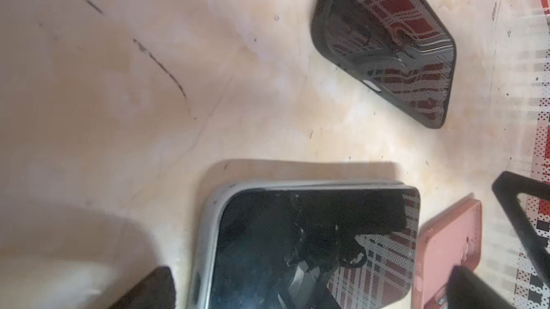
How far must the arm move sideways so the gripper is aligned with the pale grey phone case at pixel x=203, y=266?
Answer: 3.9cm left or so.
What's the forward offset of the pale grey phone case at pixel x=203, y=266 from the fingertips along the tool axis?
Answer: That'd be 1.0cm.
